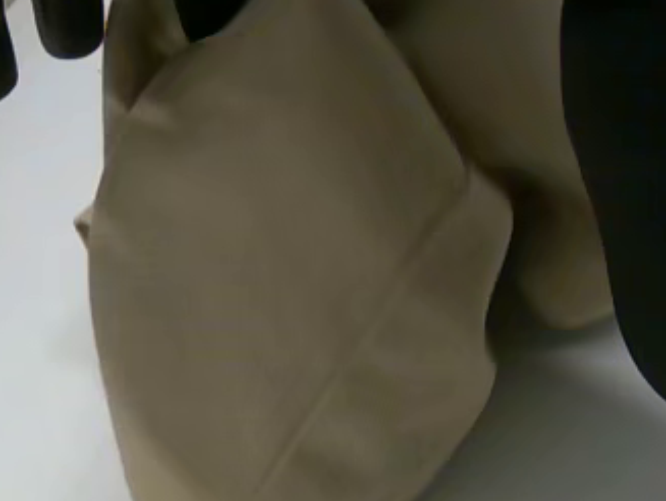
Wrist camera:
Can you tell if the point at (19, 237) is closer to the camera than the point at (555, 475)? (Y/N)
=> N
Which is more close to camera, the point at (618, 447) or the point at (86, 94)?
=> point at (618, 447)
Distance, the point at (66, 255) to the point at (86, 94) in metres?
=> 0.153
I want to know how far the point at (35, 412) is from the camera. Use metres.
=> 0.285
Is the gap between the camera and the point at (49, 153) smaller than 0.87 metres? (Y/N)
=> Y
